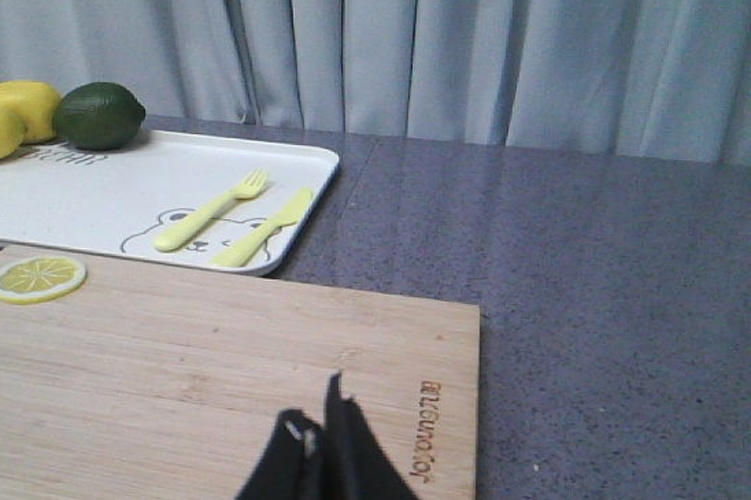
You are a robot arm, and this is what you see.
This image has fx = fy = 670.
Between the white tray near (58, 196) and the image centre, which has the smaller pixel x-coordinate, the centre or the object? the object
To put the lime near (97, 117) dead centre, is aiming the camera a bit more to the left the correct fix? yes
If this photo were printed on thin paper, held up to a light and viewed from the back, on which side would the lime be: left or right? right
